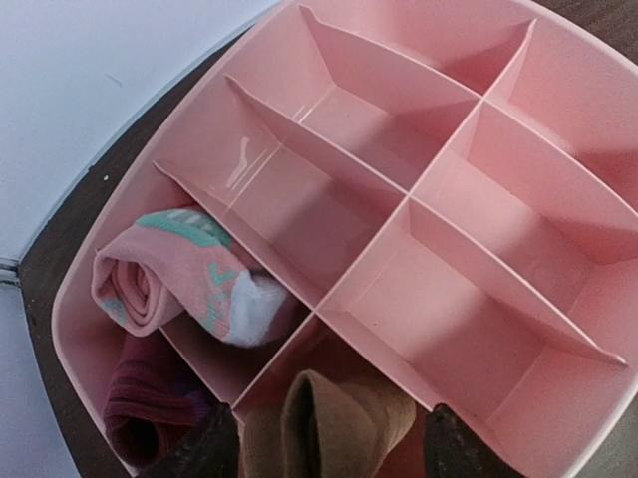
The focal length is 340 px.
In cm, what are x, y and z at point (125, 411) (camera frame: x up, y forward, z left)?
(-6.7, 11.0, 8.4)

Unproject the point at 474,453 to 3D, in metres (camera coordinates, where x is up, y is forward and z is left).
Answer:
(-0.047, 0.063, -0.034)

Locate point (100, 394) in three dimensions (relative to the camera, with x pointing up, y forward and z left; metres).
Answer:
(-0.079, 0.142, 0.123)

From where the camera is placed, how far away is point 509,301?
0.150m

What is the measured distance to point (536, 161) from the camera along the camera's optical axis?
13.7cm

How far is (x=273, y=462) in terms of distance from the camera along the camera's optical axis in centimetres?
9.7

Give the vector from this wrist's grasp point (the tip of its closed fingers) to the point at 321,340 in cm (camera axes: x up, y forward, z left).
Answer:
(0.9, 6.5, 0.4)

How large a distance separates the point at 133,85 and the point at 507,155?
33.2 cm

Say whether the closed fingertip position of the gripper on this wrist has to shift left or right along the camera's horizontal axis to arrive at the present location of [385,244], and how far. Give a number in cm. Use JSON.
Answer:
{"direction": "right", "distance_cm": 2.4}

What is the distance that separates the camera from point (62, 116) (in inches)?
9.54

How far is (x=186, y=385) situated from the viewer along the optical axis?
137mm

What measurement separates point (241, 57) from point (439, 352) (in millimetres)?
192

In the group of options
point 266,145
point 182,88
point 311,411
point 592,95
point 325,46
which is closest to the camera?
point 311,411

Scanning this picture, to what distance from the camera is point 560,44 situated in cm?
11.9

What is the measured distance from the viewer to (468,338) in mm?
172

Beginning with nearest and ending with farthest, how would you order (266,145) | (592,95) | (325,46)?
(592,95), (325,46), (266,145)

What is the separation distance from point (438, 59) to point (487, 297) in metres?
0.158

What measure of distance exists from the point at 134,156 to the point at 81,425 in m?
0.266

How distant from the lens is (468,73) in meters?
0.188

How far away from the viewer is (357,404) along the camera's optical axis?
0.353 feet

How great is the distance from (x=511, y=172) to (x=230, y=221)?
15.4 cm

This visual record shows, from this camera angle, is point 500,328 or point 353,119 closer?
point 500,328

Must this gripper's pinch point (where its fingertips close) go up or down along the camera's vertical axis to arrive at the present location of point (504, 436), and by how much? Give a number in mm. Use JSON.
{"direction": "down", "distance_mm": 40}

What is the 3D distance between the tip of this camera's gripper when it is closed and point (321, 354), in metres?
0.067

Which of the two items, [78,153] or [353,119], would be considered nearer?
[353,119]

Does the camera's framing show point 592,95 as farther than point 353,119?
No

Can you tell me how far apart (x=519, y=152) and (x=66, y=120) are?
1.249 ft
